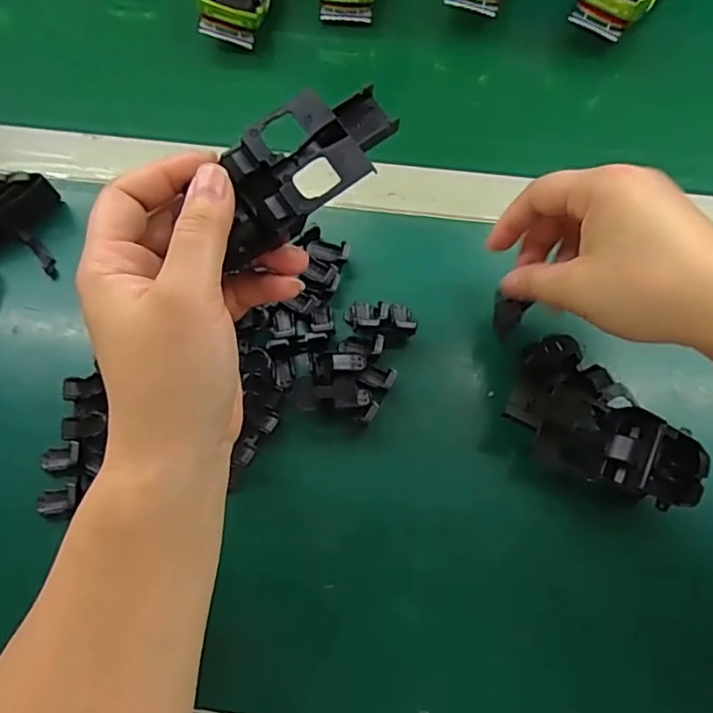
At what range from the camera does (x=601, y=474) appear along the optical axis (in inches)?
11.66

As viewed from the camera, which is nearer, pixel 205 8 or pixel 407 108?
pixel 205 8

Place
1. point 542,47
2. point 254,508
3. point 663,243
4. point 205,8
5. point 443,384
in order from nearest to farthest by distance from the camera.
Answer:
point 663,243 → point 254,508 → point 443,384 → point 205,8 → point 542,47

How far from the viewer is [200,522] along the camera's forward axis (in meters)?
0.233

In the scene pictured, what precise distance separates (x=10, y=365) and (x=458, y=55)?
1.387 feet

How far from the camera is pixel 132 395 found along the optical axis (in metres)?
0.204

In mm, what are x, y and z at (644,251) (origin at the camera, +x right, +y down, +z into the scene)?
(121, -44, 237)

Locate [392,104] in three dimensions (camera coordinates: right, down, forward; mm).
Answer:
(32, -220, 492)

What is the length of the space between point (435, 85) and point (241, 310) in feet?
1.104

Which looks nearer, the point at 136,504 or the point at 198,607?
the point at 136,504

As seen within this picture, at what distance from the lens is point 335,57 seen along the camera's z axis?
1.546 ft

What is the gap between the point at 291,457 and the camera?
1.046ft

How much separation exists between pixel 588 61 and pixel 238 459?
0.438 meters

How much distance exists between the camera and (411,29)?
0.476m

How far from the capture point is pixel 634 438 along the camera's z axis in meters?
0.302

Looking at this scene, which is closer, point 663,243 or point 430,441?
point 663,243

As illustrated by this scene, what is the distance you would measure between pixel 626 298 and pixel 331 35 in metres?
0.355

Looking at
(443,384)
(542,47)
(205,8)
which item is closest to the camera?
(443,384)

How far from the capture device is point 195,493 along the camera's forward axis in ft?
0.743

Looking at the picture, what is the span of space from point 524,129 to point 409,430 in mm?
324

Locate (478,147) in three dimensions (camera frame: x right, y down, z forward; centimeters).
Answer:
(11.0, -18.9, 51.1)

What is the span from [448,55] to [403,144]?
8.0 centimetres

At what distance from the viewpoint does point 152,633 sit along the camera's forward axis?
0.228 meters
